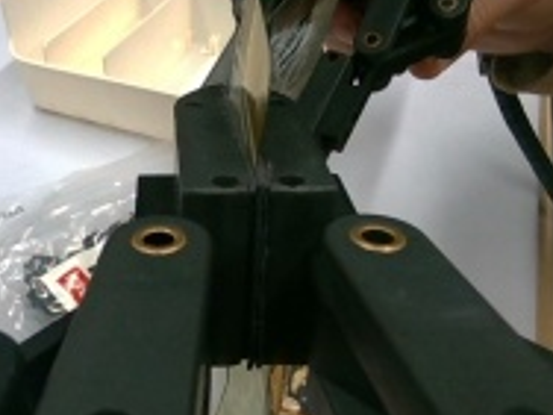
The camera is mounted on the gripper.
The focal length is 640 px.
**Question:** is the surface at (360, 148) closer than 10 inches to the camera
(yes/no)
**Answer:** no

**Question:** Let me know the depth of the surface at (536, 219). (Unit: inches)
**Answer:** ~16.5 inches

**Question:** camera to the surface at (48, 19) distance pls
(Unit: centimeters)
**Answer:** ~46.8 centimeters

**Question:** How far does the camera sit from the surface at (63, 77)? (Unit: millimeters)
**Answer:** ~425 millimeters

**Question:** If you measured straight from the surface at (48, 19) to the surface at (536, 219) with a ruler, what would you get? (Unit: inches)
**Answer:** ~14.6 inches

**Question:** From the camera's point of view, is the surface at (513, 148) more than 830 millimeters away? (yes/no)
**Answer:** no

